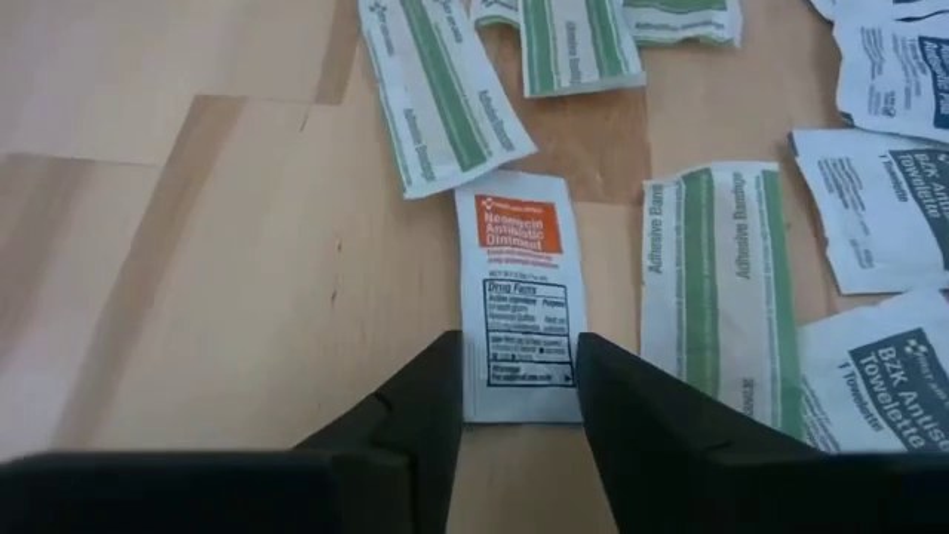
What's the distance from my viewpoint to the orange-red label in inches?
about 4.4 inches
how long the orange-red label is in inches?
about 0.7 inches
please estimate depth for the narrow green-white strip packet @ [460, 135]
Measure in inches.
about 4.7 inches
